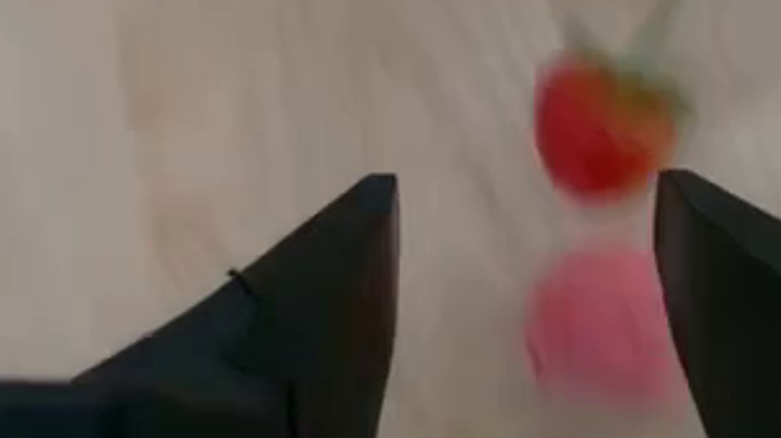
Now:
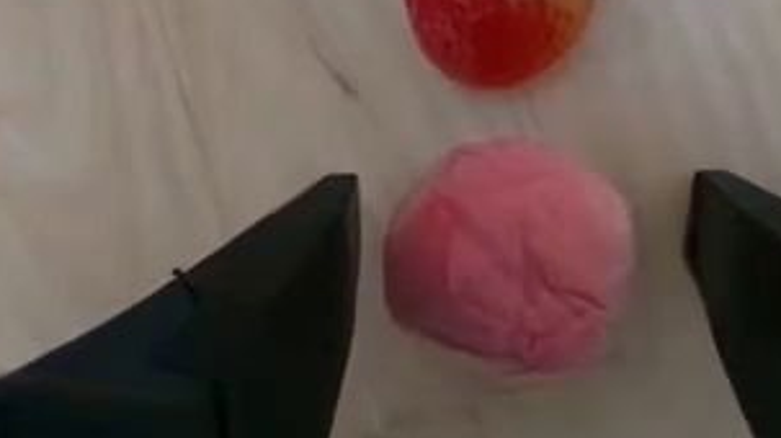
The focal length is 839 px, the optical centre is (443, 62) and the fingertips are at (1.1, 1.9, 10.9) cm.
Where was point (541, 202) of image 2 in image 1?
[628, 288]
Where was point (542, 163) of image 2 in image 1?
[636, 256]
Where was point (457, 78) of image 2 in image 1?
[571, 195]
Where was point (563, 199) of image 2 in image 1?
[643, 287]
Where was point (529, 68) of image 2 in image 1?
[626, 189]
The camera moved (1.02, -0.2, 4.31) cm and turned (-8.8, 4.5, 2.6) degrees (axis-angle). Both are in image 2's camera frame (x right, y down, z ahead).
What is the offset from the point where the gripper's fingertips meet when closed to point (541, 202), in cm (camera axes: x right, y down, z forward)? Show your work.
Same point in image 1: (628, 288)
Lens distortion: small
Without the rotation = (628, 288) rotated by (8.8, -4.5, -2.6) degrees = (562, 145)
Shift in y = 145 − 202 = -57 px
Pixels from centre = 145 − 62 = 83 px
Depth = (focal length × move down − pixels from centre × move ahead) / shift = (839 × (-0.2) − 83 × 4.31) / (-57) = (-167.8 − 357.73) / (-57) = -525.53 / (-57) = 9.2 cm
Right of the camera = (x − centre x) × depth / focal length = (541 − 443) × 9.2 / 839 = 1.1 cm
Down from the camera = (y − centre y) × depth / focal length = (202 − 62) × 9.2 / 839 = 1.5 cm
From the fingertips = (right, down, depth) − fingertips = (1.1, 1.5, 9.2) − (1.1, 1.9, 10.9) = (0.0, -0.4, -1.7) cm
Between the fingers? yes
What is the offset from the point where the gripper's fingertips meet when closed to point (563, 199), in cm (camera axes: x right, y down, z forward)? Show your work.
Same point in image 1: (643, 287)
Lens distortion: small
Without the rotation = (643, 287) rotated by (8.8, -4.5, -2.6) degrees = (577, 144)
Shift in y = 144 − 199 = -55 px
Pixels from centre = 144 − 62 = 82 px
Depth = (focal length × move down − pixels from centre × move ahead) / shift = (839 × (-0.2) − 82 × 4.31) / (-55) = (-167.8 − 353.42) / (-55) = -521.22 / (-55) = 9.5 cm
Right of the camera = (x − centre x) × depth / focal length = (563 − 443) × 9.5 / 839 = 1.4 cm
Down from the camera = (y − centre y) × depth / focal length = (199 − 62) × 9.5 / 839 = 1.6 cm
From the fingertips = (right, down, depth) − fingertips = (1.4, 1.6, 9.5) − (1.1, 1.9, 10.9) = (0.3, -0.3, -1.4) cm
Between the fingers? yes
